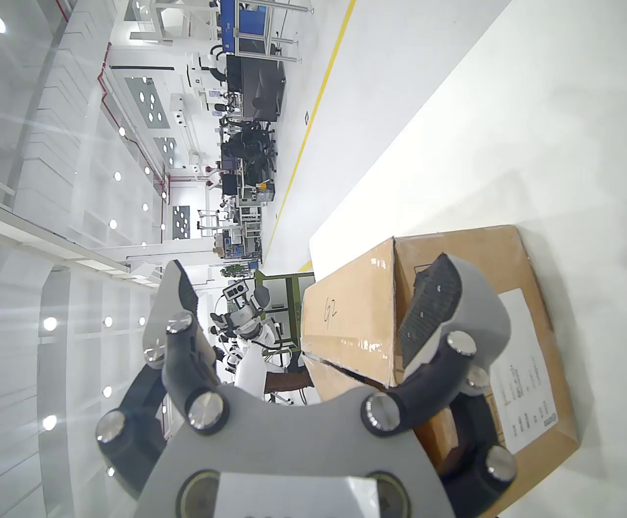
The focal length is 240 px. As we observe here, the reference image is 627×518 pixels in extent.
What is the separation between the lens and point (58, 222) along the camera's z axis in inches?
146.31

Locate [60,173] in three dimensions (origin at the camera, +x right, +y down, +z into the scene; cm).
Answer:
(-412.5, -133.2, 363.4)

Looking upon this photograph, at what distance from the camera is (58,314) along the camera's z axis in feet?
12.92

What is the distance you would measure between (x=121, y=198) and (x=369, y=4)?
6.03 meters

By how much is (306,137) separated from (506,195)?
2837 mm

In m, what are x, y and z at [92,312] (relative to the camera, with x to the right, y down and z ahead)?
(-4.386, 1.229, 4.587)

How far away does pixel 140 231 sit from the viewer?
5.89m

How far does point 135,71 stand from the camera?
177.12 inches

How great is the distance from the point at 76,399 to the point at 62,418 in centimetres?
36.4

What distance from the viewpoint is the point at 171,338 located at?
0.255 feet

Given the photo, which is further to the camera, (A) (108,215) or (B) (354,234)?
(A) (108,215)

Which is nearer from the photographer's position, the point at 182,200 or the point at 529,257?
the point at 529,257

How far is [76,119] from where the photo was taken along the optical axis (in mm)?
3752

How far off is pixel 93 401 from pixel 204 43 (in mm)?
7071

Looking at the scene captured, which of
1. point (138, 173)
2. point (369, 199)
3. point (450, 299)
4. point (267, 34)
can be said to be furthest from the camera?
point (138, 173)

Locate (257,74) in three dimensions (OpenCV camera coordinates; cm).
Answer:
(-64.5, -236.4, 299.8)

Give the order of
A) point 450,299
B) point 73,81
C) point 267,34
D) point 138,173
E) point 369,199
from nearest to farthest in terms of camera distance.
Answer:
1. point 450,299
2. point 369,199
3. point 267,34
4. point 73,81
5. point 138,173

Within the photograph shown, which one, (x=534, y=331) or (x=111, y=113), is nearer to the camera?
(x=534, y=331)

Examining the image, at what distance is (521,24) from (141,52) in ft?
20.99

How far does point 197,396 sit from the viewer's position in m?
0.06

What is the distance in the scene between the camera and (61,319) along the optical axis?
13.045 ft

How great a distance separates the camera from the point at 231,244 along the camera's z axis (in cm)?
555.3

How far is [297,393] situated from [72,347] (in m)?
4.18
